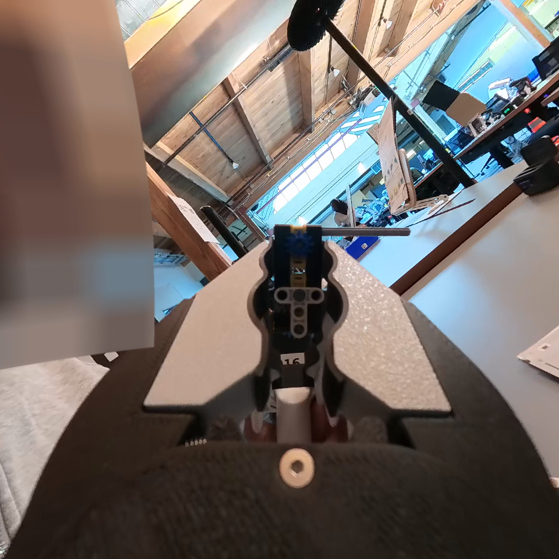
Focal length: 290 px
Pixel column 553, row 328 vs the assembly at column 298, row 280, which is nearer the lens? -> the assembly at column 298, row 280
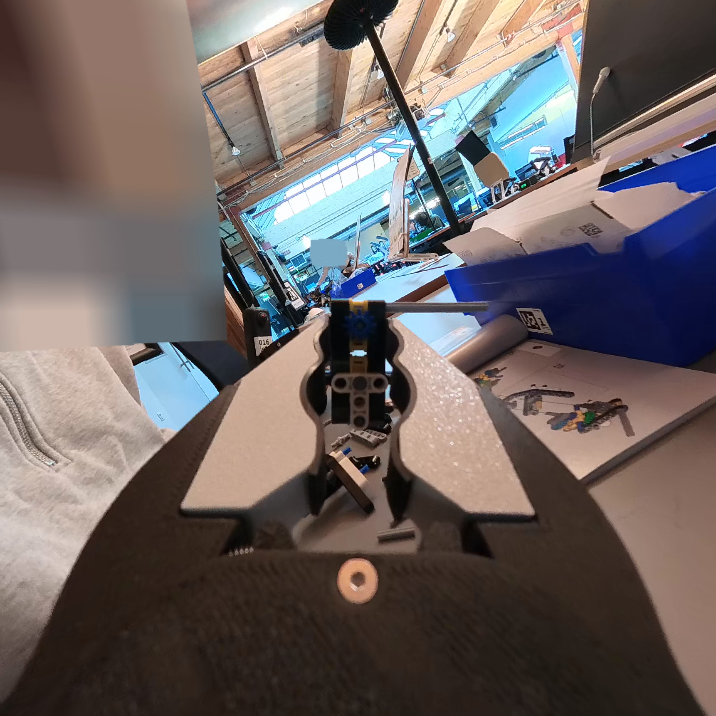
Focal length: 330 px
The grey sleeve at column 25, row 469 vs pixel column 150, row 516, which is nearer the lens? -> pixel column 150, row 516
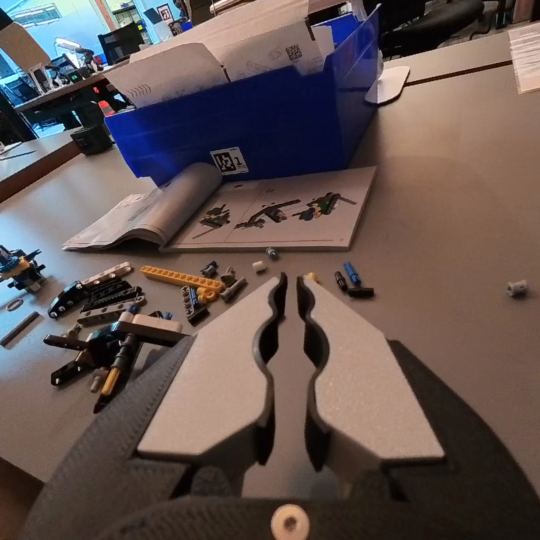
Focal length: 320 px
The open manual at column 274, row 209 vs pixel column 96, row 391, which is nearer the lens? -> pixel column 96, row 391
